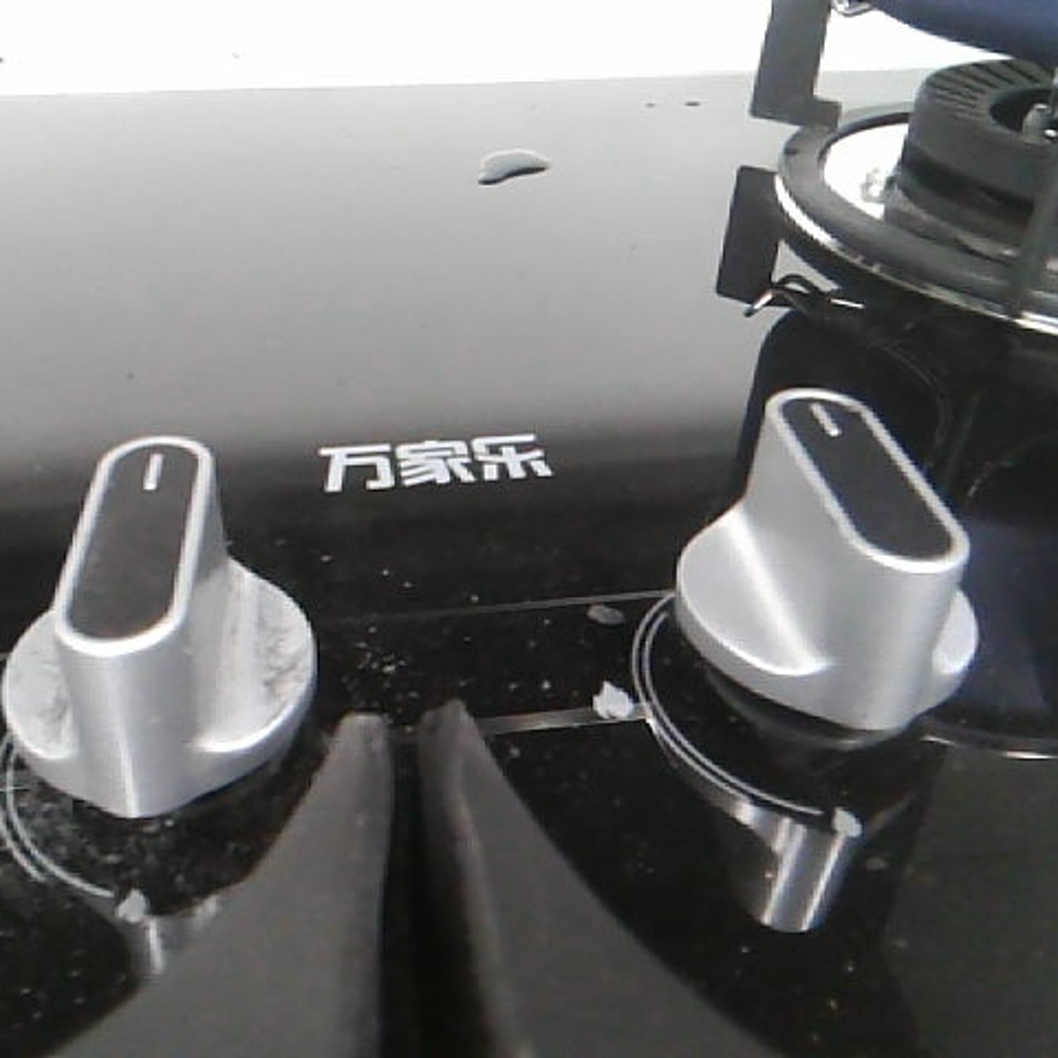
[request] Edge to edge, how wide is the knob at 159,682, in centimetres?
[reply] 3.7 cm
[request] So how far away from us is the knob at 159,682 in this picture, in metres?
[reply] 0.129 m
